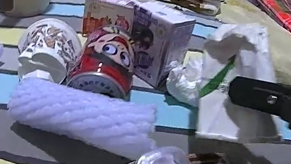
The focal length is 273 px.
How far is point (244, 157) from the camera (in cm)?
22.2
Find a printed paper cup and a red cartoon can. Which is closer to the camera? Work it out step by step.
Printed paper cup: at (47, 48), depth ~ 22.2 cm
Red cartoon can: at (104, 61), depth ~ 19.5 cm
Depths: 19.5 < 22.2
Closer to the camera: red cartoon can
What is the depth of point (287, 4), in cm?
94.6
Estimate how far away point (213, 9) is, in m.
0.72
